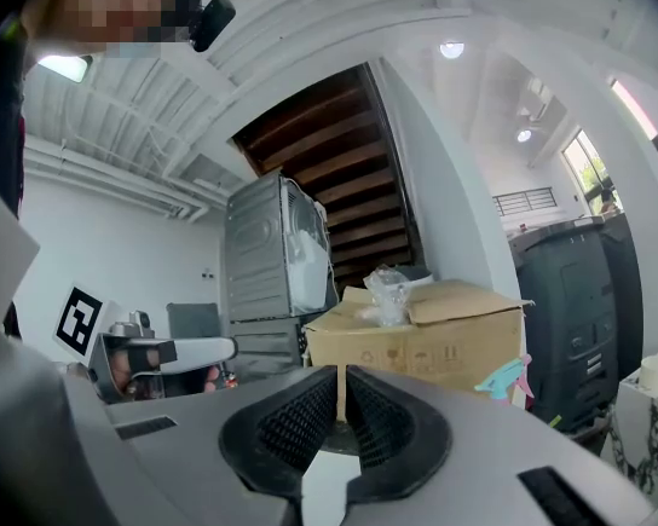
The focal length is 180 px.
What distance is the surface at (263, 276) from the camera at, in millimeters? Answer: 926
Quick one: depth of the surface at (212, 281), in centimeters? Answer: 234.0
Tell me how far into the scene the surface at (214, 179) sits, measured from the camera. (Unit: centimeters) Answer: 197.9
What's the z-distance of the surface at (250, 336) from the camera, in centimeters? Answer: 91.3
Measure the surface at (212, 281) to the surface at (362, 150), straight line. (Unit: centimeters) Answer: 244.3
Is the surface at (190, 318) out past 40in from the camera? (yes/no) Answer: yes
